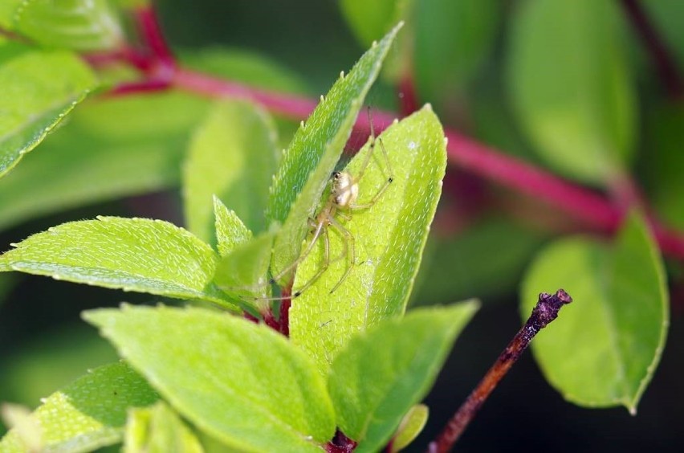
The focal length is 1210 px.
distance the spider at <327, 220> and the green leaf at <374, 241>
~1.1 centimetres
What is the depth value of the spider at <327, 220>?
~12.7 centimetres
How far off is the green leaf at <374, 241> from whoever took this picture?
~11.7 centimetres
